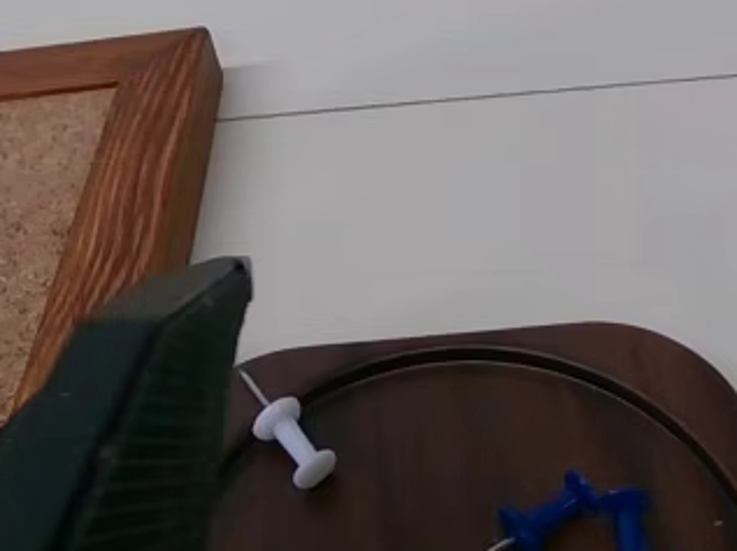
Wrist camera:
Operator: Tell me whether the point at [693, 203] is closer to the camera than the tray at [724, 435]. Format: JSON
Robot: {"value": false}
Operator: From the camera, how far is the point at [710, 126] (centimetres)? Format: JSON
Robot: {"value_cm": 19.2}
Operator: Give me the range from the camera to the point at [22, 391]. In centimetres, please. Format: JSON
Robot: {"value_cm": 15.6}
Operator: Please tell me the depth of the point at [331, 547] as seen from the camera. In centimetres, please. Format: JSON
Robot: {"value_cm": 13.6}
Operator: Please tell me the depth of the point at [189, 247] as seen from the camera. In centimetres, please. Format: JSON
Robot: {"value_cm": 18.1}
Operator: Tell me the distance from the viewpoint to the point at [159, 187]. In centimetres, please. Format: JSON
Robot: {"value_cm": 18.4}
